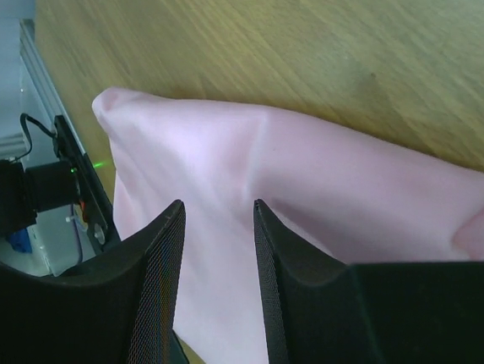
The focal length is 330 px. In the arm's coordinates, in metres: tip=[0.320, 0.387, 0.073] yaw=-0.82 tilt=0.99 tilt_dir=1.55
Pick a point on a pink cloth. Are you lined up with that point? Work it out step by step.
Pink cloth: pixel (365, 198)
Where the gripper would land if lowered straight down: (245, 197)
Error right in the picture ~ 0.056 m
Error up in the picture ~ 0.012 m
Picture right, in the arm's axes = (cos(yaw), sin(yaw)) = (cos(-0.82), sin(-0.82)) = (0.682, -0.731)
Picture up, in the arm's axes = (-sin(yaw), cos(yaw)) = (0.731, 0.682)
Move = error right * picture right + error up * picture up = 0.056 * (0.682, -0.731) + 0.012 * (0.731, 0.682) = (0.047, -0.033) m
New position = tip + move = (0.320, 0.387) + (0.047, -0.033) = (0.367, 0.354) m
Length of the move = sqrt(0.047**2 + (-0.033)**2) = 0.057 m
Lined up (within 0.02 m)? 0.057 >= 0.02, so no
